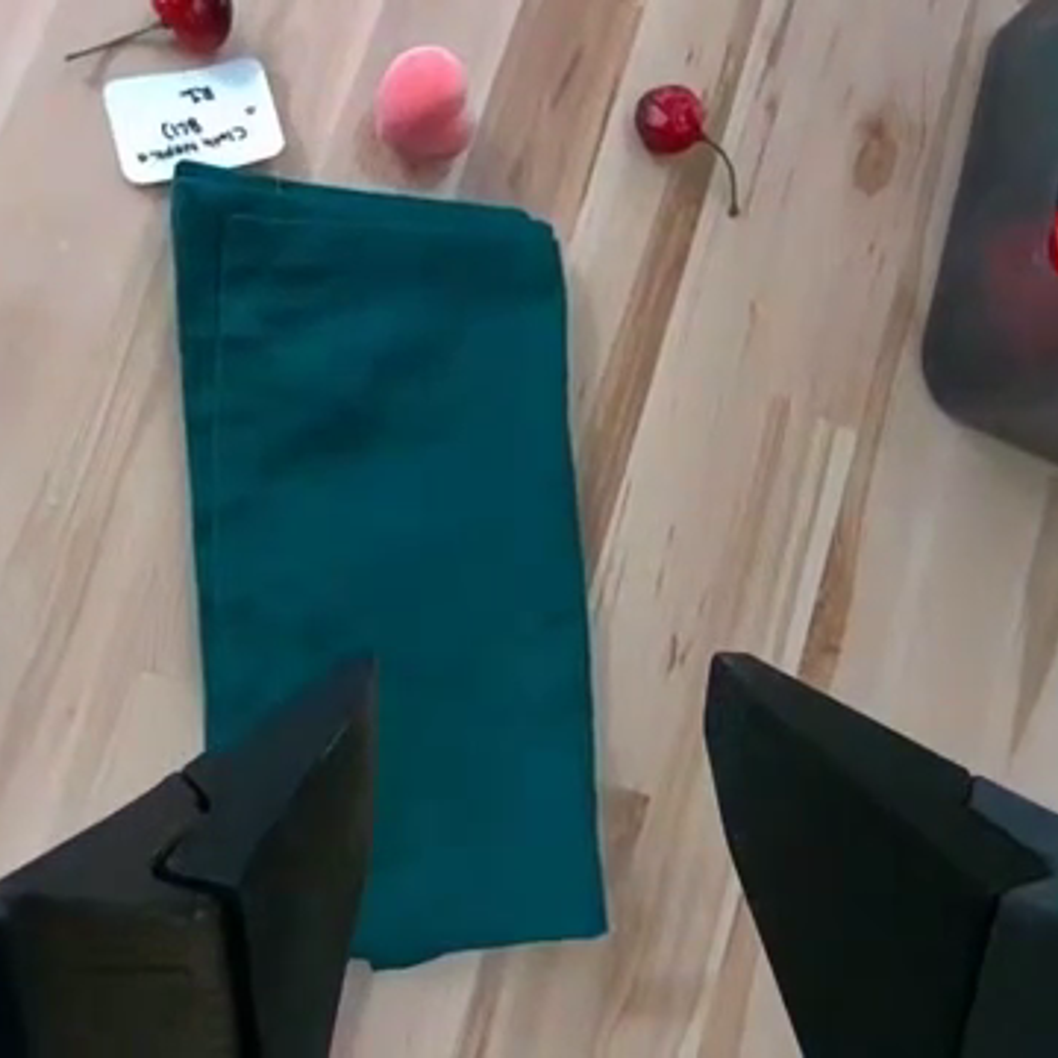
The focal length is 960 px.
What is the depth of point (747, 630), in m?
0.347
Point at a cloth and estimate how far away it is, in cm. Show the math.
Position in the image: (386, 530)
Edges: (362, 191), (417, 962)
Span in pixels = √((417 - 362)² + (962 - 191)²) = 773 px
Real span ≈ 24.2 cm
Depth = focal length · real span / span in pixels = 960 · 24.2 / 773 = 30.1 cm
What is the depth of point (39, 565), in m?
0.278
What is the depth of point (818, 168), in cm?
36.9
